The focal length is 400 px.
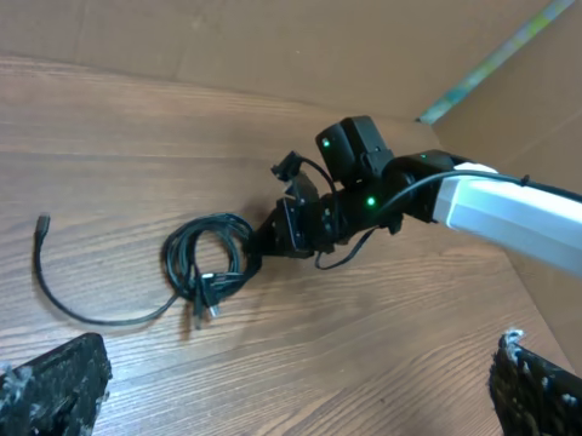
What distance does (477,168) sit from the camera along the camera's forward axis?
377 mm

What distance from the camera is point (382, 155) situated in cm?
44.1

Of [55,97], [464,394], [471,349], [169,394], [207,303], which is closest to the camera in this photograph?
[169,394]

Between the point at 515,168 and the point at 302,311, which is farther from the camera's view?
the point at 515,168

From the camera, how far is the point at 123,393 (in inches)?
15.63

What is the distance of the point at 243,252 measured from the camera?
0.557 meters

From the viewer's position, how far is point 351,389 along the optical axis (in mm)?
535

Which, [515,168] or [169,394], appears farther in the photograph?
[515,168]

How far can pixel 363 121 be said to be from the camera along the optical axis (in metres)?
0.450

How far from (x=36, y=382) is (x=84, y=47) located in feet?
2.009

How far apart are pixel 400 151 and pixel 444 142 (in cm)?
22.1

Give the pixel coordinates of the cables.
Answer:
(210, 281)

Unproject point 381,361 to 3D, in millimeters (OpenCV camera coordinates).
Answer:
(136, 216, 585)

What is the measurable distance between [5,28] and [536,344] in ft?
3.528

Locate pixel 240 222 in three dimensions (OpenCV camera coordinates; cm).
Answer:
(-7.1, 0.6, 56.7)

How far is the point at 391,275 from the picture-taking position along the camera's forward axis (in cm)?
69.5

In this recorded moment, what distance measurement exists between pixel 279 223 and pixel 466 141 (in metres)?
0.751

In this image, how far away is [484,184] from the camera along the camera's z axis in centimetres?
34.8
